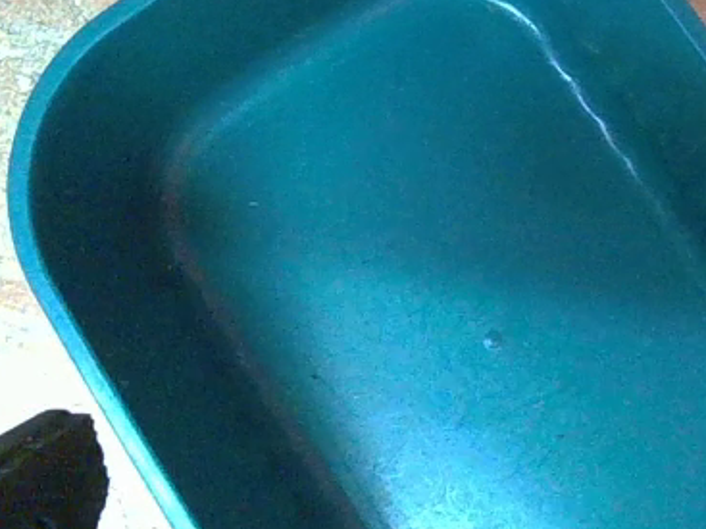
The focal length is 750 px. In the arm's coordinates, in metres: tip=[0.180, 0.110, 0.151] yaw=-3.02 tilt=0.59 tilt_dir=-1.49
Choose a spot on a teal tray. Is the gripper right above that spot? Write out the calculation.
Teal tray: at (458, 302)
Going straight down, the gripper lands at: (446, 345)
Error right in the picture: about 0.004 m
Error up in the picture: about 0.013 m
Picture right, in the arm's axes = (cos(yaw), sin(yaw)) = (cos(-3.02), sin(-3.02)) = (-0.993, -0.121)
Picture up, in the arm's axes = (-sin(yaw), cos(yaw)) = (0.121, -0.993)
Move = error right * picture right + error up * picture up = 0.004 * (-0.993, -0.121) + 0.013 * (0.121, -0.993) = (-0.002, -0.013) m
New position = tip + move = (0.180, 0.110) + (-0.002, -0.013) = (0.178, 0.097) m
Length of the move = sqrt((-0.002)^2 + (-0.013)^2) = 0.013 m
Lined up (within 0.02 m)? 0.013 < 0.02, so yes
